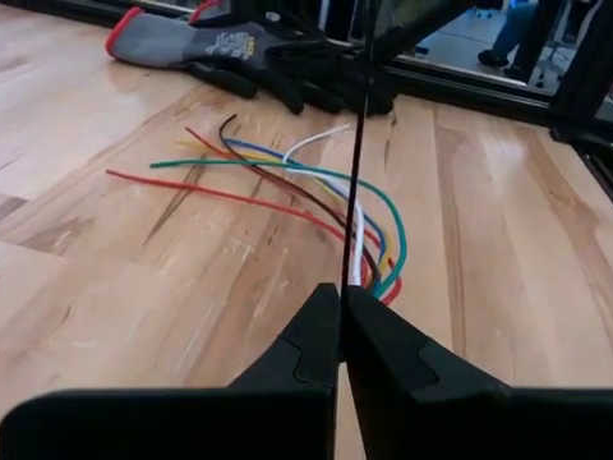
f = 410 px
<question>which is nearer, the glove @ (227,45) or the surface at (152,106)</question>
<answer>surface at (152,106)</answer>
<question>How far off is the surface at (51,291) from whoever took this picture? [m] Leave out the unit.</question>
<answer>0.175</answer>
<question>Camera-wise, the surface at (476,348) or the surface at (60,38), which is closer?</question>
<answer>surface at (476,348)</answer>
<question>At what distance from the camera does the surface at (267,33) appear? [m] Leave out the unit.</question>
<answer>0.399</answer>
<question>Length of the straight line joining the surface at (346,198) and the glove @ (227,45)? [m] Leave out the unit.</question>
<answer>0.224</answer>
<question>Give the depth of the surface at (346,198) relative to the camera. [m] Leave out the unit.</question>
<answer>0.273</answer>
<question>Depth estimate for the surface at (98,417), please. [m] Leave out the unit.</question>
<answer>0.035</answer>
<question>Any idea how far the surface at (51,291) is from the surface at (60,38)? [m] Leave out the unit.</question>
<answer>0.382</answer>
